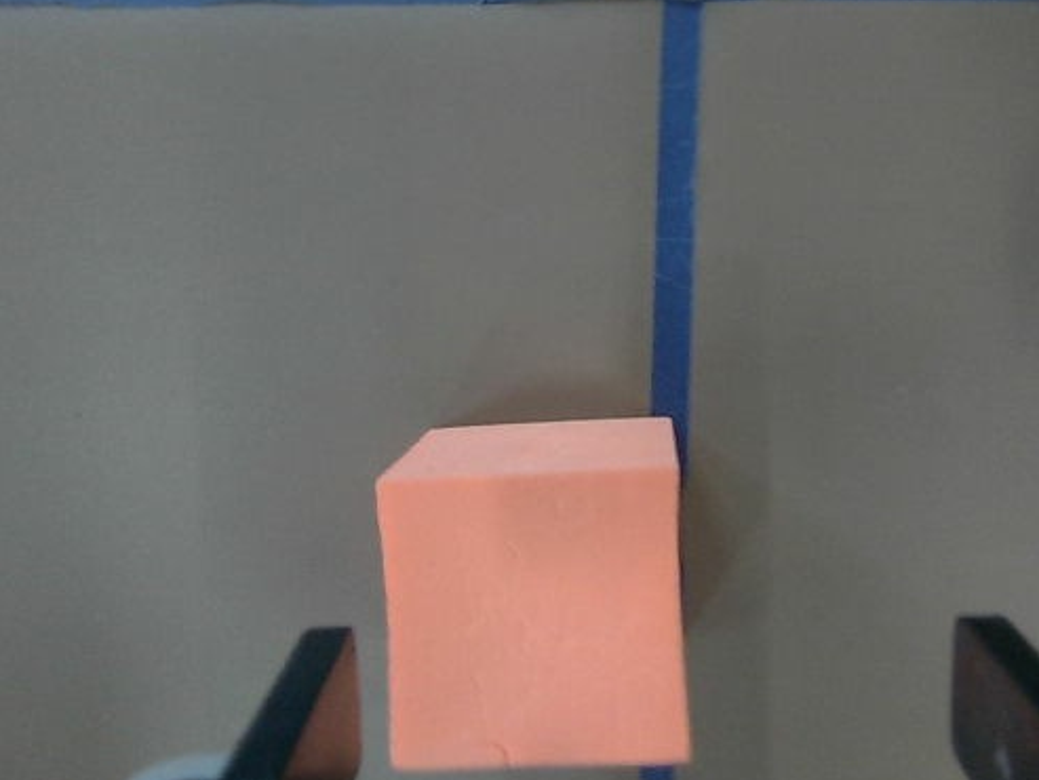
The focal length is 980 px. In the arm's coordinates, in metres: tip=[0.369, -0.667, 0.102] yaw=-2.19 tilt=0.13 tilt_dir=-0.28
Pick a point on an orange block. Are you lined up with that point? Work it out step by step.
Orange block: at (532, 536)
Going straight down, the gripper lands at: (645, 592)
Error right in the picture ≈ -0.021 m
Error up in the picture ≈ 0.011 m
Picture right, in the arm's axes = (cos(yaw), sin(yaw)) = (cos(-2.19), sin(-2.19)) = (-0.580, -0.814)
Picture up, in the arm's axes = (-sin(yaw), cos(yaw)) = (0.814, -0.580)
Move = error right * picture right + error up * picture up = -0.021 * (-0.580, -0.814) + 0.011 * (0.814, -0.580) = (0.021, 0.011) m
Target = tip + move = (0.369, -0.667) + (0.021, 0.011) = (0.390, -0.656) m
Distance to move = sqrt(0.021^2 + 0.011^2) = 0.024 m
Lined up (within 0.02 m)? 0.024 >= 0.02, so no
